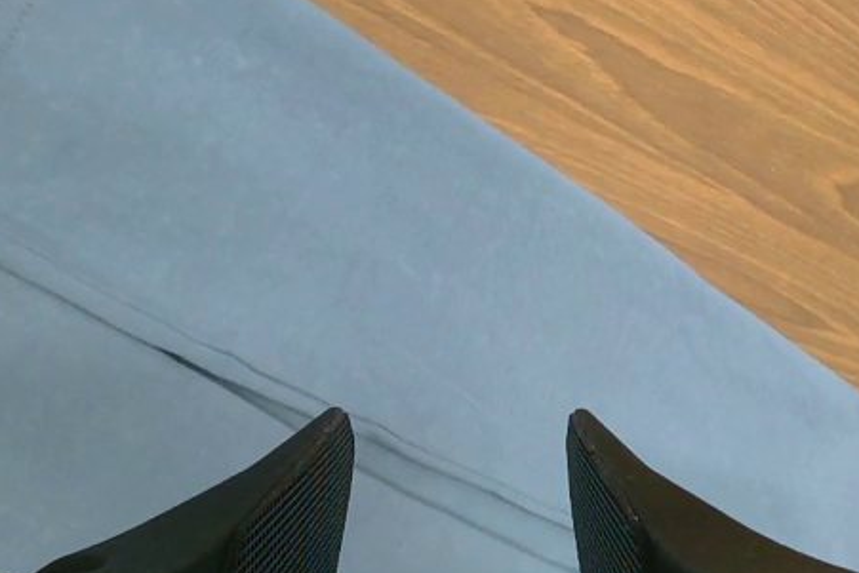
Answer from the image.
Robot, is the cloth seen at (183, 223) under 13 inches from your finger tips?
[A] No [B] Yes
B
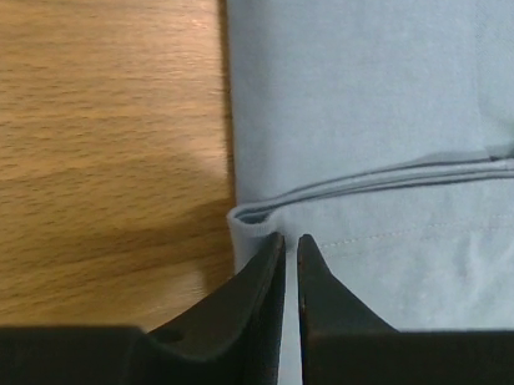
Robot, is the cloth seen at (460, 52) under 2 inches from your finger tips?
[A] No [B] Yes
A
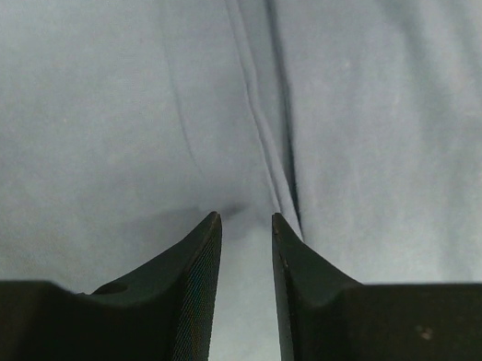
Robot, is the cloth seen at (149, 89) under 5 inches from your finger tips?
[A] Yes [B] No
A
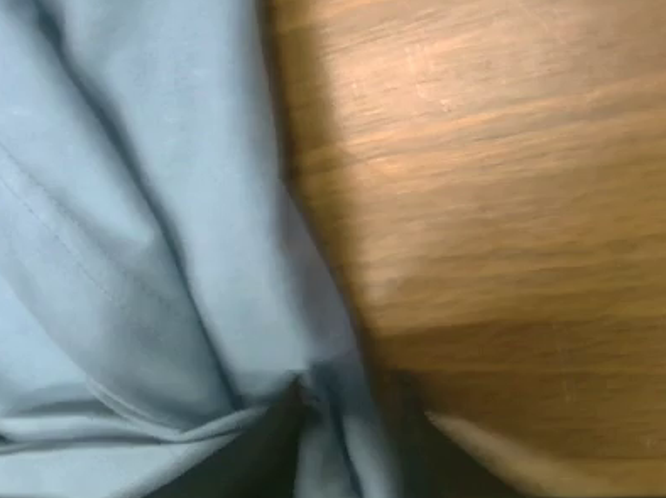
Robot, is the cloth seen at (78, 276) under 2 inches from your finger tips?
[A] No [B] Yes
A
